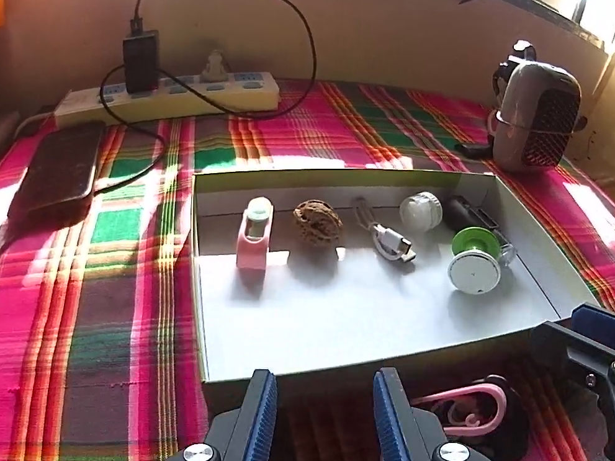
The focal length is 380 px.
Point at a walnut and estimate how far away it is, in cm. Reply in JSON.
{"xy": [318, 223], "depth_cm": 23.1}
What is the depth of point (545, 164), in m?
0.38
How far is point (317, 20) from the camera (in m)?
0.43
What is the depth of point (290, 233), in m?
0.25
